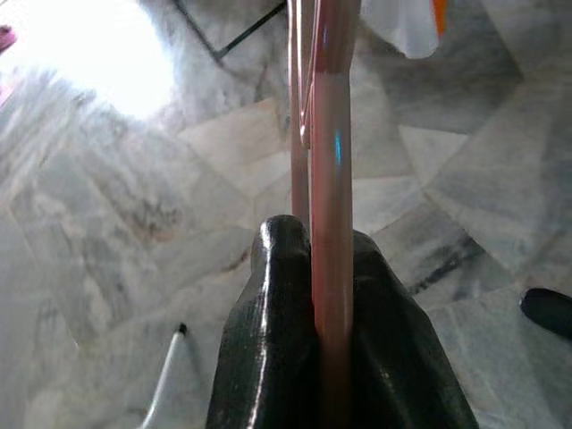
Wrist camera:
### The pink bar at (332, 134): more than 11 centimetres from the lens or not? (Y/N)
N

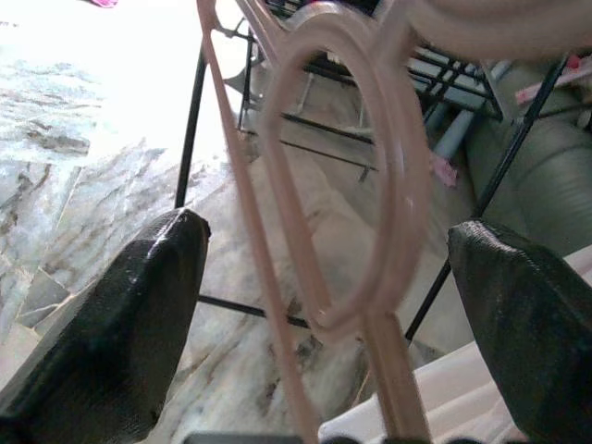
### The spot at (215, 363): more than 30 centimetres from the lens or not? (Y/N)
Y

